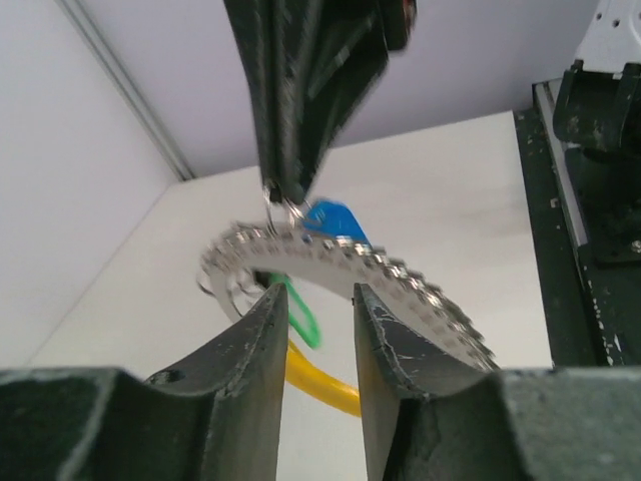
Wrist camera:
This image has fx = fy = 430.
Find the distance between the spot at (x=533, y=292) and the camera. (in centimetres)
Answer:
41.2
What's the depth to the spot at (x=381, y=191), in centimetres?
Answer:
63.4
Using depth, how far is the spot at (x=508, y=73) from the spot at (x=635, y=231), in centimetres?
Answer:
38.9
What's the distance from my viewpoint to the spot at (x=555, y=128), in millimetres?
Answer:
408
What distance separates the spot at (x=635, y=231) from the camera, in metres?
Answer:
0.400
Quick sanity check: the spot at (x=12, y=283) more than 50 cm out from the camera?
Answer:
yes
